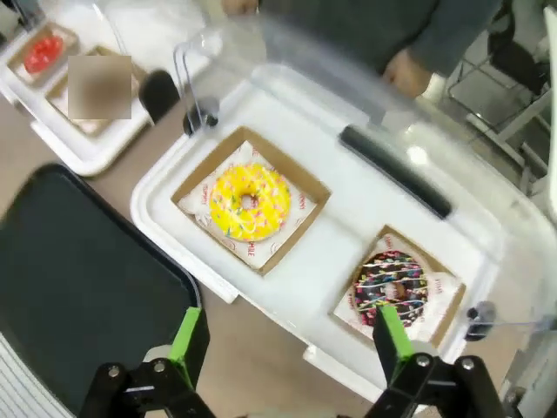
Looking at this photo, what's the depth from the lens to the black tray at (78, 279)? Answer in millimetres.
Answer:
It's 350 millimetres away.
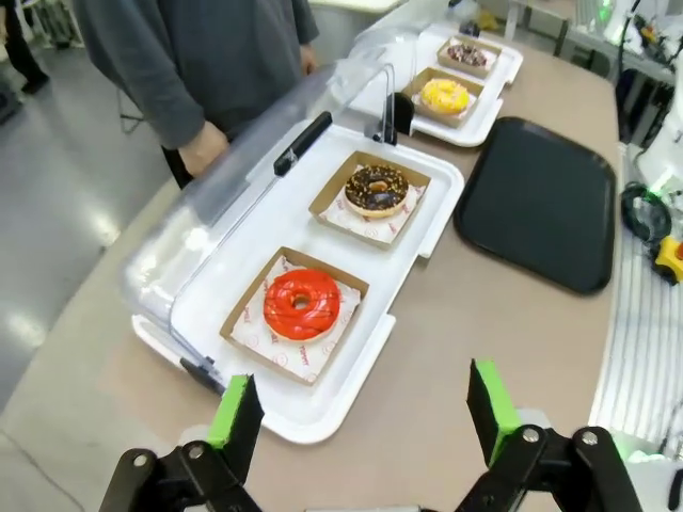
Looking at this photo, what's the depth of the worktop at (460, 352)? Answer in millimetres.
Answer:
It's 450 millimetres away.
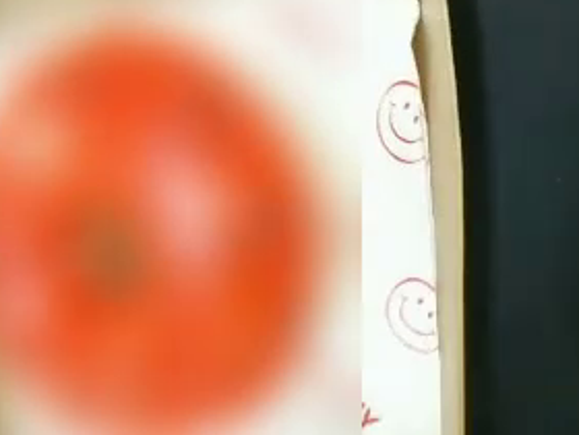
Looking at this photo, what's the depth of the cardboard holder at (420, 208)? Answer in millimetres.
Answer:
It's 168 millimetres away.
